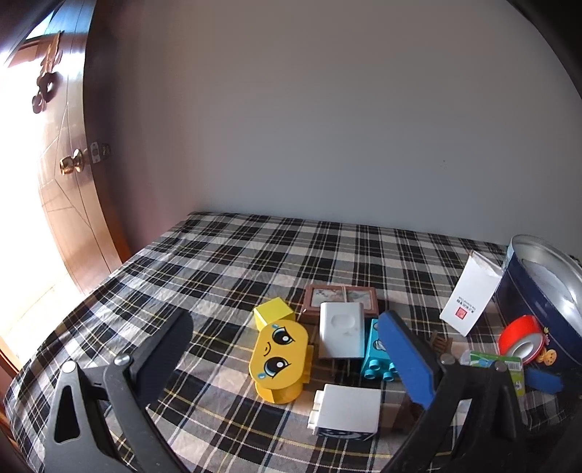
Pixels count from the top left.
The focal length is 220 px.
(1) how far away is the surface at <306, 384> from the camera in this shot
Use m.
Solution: 0.152 m
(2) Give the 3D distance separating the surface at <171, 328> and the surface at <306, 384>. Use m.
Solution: 0.123 m
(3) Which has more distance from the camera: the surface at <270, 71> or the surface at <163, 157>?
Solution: The surface at <163, 157>
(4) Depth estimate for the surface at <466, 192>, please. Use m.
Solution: 0.294 m
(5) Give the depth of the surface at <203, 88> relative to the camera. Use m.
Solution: 0.346 m
